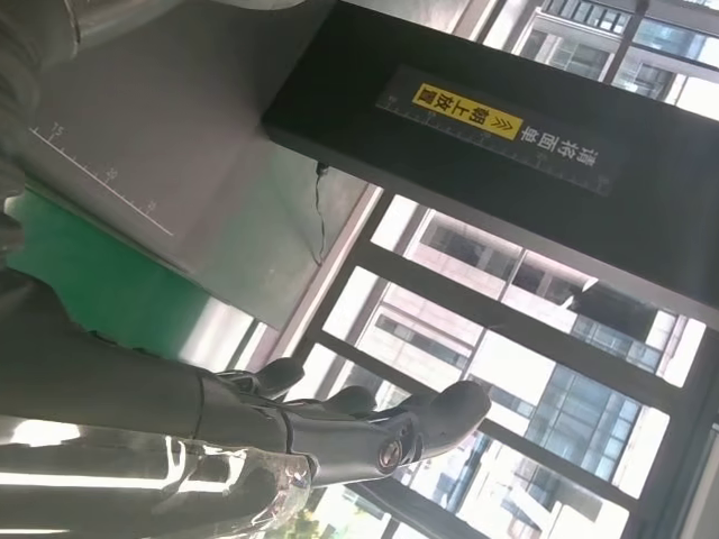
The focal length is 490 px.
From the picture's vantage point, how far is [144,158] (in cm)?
33.5

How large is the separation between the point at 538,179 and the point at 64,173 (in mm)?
331

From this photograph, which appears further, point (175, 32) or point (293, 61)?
point (293, 61)

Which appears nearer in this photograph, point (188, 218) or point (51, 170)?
point (51, 170)

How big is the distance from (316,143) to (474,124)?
0.135m

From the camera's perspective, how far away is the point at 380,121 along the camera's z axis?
0.416m

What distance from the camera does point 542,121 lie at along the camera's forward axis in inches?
15.51

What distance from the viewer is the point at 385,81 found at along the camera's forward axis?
427 millimetres

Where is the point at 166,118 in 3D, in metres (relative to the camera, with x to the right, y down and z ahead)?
(-0.135, -0.106, 0.339)

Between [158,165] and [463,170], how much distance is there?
0.234m

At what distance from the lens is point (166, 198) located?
370 millimetres

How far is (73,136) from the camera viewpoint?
280mm

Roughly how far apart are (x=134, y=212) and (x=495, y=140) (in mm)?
285

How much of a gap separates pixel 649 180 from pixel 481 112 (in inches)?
5.50

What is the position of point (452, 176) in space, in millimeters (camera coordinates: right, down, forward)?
(75, -75, 393)

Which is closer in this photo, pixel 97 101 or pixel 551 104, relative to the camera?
pixel 97 101

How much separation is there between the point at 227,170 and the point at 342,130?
0.348ft

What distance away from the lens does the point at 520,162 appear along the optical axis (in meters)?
0.387

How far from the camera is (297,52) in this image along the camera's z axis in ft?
1.446

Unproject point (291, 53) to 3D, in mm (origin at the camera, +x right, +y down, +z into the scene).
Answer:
(-61, -195, 435)

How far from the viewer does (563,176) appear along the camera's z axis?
14.90 inches
